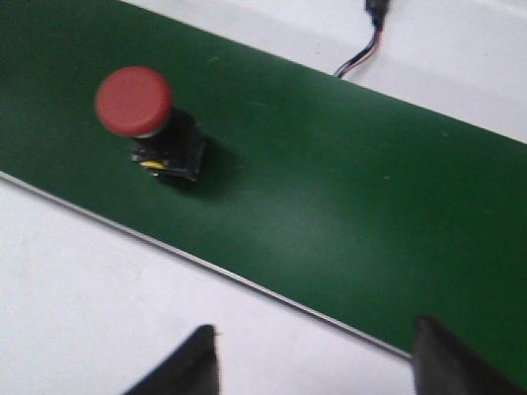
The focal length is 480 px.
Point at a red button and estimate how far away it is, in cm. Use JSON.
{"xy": [132, 104], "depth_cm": 24.1}
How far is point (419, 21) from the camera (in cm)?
41.1
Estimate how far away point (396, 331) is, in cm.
28.0
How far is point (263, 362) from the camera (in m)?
0.347
